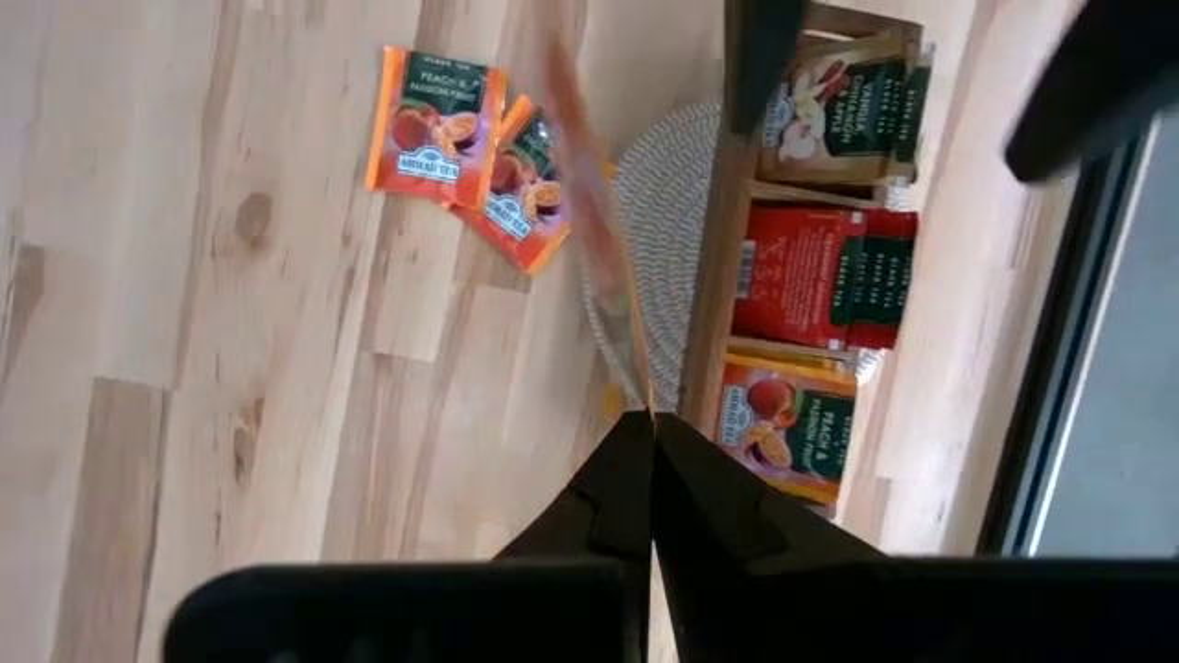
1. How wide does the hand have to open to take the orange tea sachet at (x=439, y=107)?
Best guess: 0.065 meters.
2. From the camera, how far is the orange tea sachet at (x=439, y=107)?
0.320 meters from the camera.
